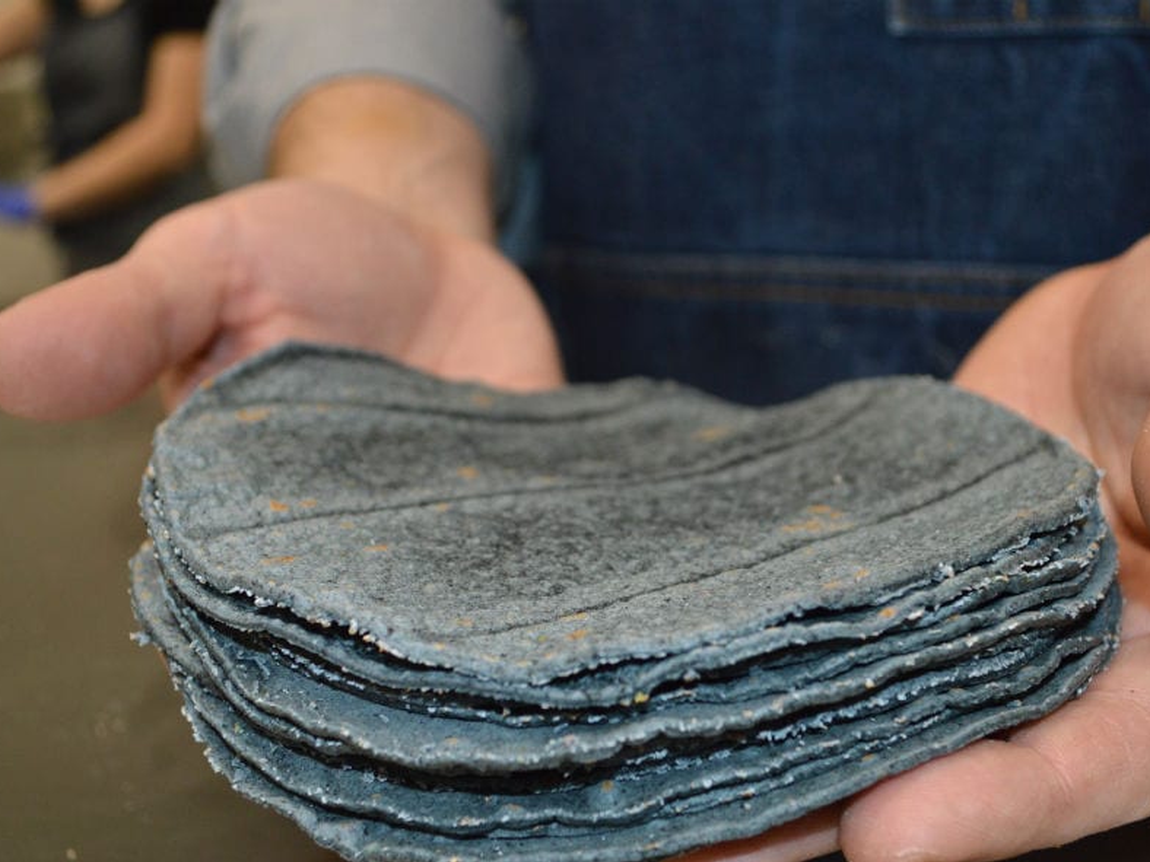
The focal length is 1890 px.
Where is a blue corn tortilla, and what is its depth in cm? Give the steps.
Location: (603, 606)
Endpoints: (137, 611), (1115, 591)
Size in pixels = √((1115 − 137)² + (611 − 591)²) = 978 px
Physical size ≈ 14.5 cm
Depth = focal length × physical size ÷ size in pixels = 1890 × 14.5 ÷ 978 = 28.0 cm
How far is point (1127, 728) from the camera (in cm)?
29.5
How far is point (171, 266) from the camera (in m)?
0.381
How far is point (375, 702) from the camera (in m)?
0.269
